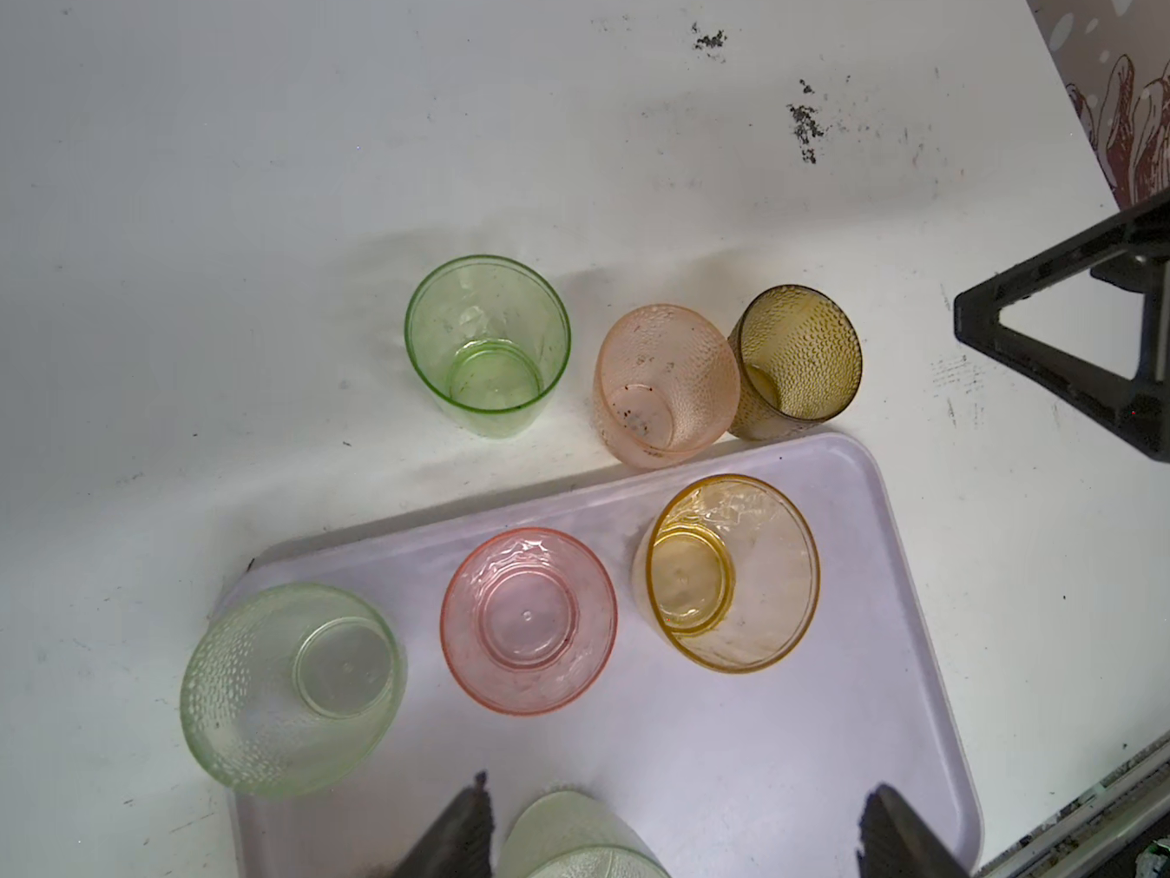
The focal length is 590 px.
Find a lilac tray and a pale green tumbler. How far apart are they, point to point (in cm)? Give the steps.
Lilac tray: at (738, 767), depth ≈ 33.7 cm
Pale green tumbler: at (489, 336), depth ≈ 34.0 cm
Offset across the image ≈ 27.3 cm
Depth offset = 34.0 - 33.7 = 0.3 cm
Straight-line distance = √(offset across the image² + depth offset²) = √(27.3² + 0.3²) = 27.3 cm
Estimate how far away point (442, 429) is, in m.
0.334
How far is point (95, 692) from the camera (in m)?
0.270
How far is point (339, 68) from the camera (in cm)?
35.7
